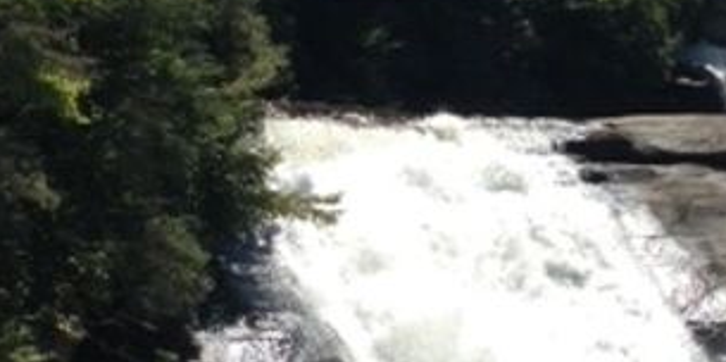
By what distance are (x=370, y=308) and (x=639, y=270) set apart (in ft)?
16.3

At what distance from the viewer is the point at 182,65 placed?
22761 mm

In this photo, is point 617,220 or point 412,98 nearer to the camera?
point 617,220

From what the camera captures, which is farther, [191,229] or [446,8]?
[446,8]

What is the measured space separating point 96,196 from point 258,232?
16.9 ft

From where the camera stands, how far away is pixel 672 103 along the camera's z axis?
147ft

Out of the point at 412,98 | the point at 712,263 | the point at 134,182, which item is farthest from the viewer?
the point at 412,98

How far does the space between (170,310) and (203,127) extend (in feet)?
10.6

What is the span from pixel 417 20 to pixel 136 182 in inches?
936

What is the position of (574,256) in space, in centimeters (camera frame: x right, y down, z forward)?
(344, 122, 2718)

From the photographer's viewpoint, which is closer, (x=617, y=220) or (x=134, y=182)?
(x=134, y=182)

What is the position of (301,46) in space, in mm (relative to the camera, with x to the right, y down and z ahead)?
(-1541, -3363, 42453)

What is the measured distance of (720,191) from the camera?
28774 millimetres

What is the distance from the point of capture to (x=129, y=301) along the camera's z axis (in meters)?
21.9

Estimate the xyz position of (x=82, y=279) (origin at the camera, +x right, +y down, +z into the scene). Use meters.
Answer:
(-3.35, 1.18, 20.30)

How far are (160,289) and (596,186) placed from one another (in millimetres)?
10815

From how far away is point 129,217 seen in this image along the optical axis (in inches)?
832

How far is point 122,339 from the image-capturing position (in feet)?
72.8

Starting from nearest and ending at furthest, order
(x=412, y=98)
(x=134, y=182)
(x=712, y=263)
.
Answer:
(x=134, y=182), (x=712, y=263), (x=412, y=98)

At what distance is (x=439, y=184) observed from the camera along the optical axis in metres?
28.4

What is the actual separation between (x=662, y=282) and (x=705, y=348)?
194 centimetres

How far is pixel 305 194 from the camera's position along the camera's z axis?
27210 millimetres

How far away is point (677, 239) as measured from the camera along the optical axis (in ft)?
90.4
